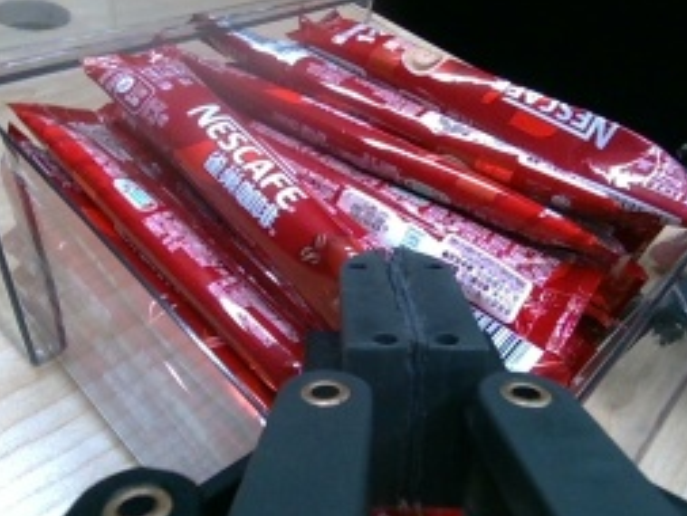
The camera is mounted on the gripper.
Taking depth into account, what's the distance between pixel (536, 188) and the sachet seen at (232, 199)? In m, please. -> approx. 0.079m
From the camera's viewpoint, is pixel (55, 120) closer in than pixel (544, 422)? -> no
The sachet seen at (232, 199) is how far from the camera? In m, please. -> approx. 0.137m
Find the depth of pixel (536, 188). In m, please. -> approx. 0.157m
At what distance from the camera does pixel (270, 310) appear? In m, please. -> approx. 0.122m
